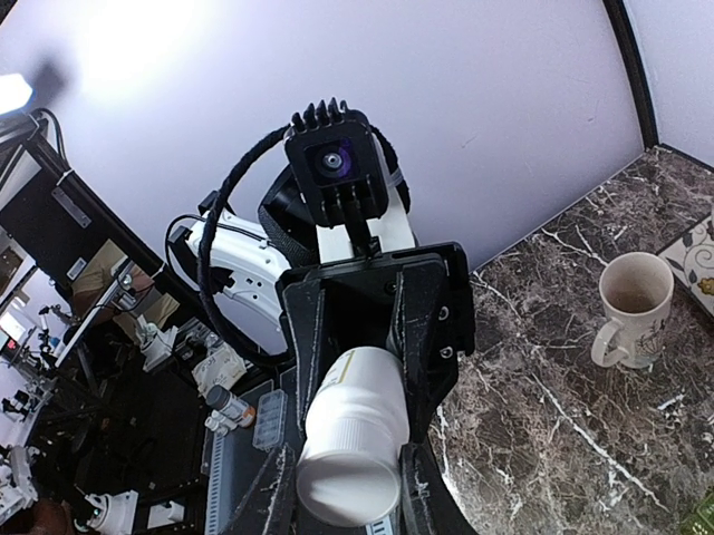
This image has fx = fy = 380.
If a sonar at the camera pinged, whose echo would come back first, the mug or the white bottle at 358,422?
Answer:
The white bottle
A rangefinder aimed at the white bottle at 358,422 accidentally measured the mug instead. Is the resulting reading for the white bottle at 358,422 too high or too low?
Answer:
Too high
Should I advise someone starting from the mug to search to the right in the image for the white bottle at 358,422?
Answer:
No
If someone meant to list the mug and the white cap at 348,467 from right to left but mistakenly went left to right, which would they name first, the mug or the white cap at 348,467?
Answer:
The white cap
